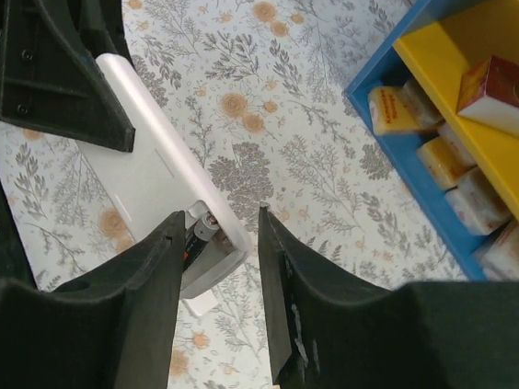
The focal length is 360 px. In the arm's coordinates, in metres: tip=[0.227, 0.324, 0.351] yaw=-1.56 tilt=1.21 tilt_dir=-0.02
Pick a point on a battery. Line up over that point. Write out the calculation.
Battery: pixel (199, 234)
Spot straight below the gripper: (219, 226)
Offset right in the picture ≈ -0.008 m
Offset up in the picture ≈ -0.004 m
Picture right, in the arm's axes = (cos(yaw), sin(yaw)) = (cos(-1.56), sin(-1.56)) = (0.011, -1.000)
Picture up, in the arm's axes = (-sin(yaw), cos(yaw)) = (1.000, 0.011)
Move = offset right * picture right + offset up * picture up = -0.008 * (0.011, -1.000) + (-0.004) * (1.000, 0.011) = (-0.004, 0.008) m
New position = tip + move = (0.227, 0.324) + (-0.004, 0.008) = (0.223, 0.332) m
Length of the move = sqrt((-0.004)^2 + 0.008^2) = 0.009 m
Already lined up (within 0.02 m)? 0.009 < 0.02, so yes
